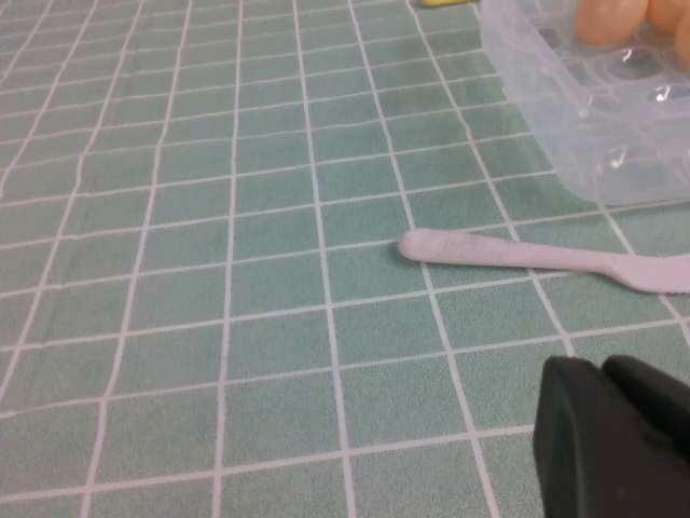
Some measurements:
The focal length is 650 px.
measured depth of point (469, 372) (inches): 10.5
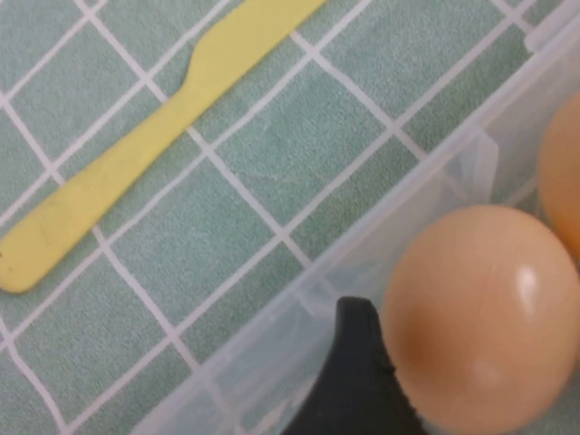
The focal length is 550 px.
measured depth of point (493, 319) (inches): 4.3
